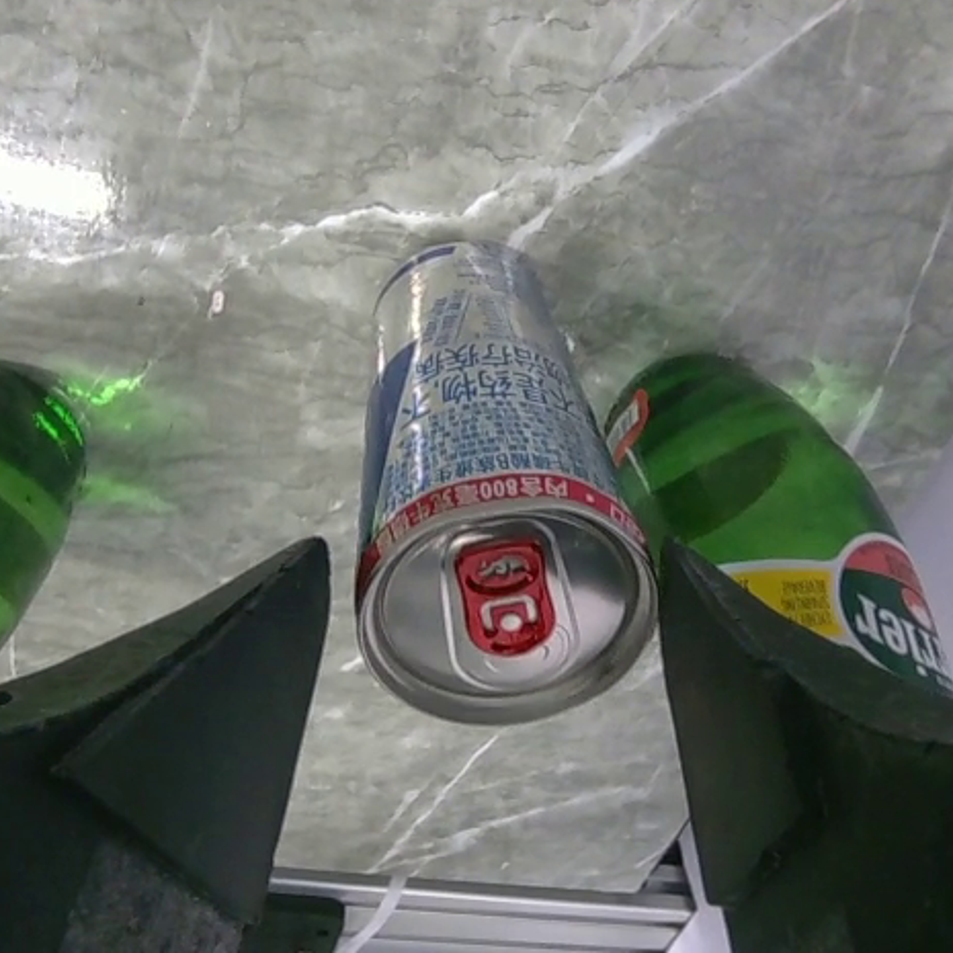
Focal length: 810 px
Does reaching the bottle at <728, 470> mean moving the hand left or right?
Right.
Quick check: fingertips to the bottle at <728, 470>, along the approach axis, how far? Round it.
2 in.
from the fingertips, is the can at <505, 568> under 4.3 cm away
Yes.
